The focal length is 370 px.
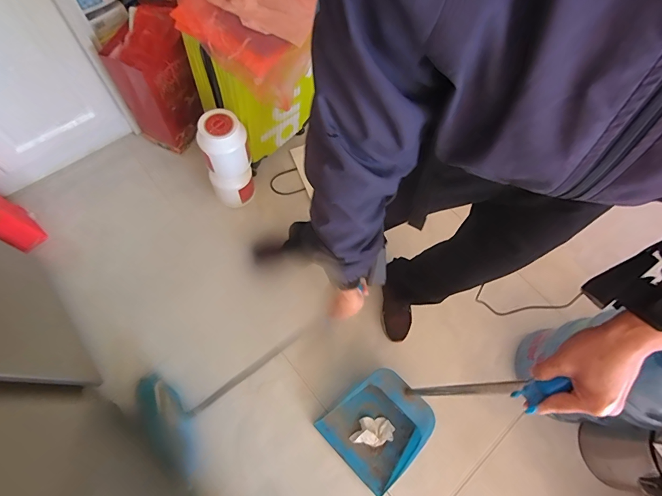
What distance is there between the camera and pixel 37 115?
3.570 ft

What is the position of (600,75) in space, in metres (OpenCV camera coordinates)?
(0.144, -0.093, 0.194)

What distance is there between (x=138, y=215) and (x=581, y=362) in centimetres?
125.2

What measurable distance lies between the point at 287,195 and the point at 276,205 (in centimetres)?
5.6

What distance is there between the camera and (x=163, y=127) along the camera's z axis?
122.5 cm

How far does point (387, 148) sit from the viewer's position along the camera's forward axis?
31.7cm

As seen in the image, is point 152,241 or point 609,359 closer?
point 609,359

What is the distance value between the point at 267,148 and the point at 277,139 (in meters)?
0.048

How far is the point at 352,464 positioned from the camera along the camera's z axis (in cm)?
99.9

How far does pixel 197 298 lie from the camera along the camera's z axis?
46.32 inches

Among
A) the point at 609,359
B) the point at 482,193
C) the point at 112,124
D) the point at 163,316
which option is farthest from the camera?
the point at 112,124

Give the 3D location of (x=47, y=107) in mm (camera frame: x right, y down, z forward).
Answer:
(-872, -434, 1092)

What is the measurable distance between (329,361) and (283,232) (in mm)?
460

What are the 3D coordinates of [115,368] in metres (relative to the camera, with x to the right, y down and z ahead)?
(-0.615, 0.341, 1.048)

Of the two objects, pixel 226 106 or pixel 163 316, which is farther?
pixel 163 316

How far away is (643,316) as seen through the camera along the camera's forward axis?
36.0 cm

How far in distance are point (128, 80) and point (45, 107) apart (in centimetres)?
26.1

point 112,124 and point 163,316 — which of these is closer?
point 163,316

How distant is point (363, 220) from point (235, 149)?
2.370ft

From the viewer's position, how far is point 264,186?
132.4cm

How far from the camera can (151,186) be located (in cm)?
124.5

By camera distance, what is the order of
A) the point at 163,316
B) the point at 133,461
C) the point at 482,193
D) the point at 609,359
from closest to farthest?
1. the point at 609,359
2. the point at 482,193
3. the point at 133,461
4. the point at 163,316

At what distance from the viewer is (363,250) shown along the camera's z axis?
44.8 cm
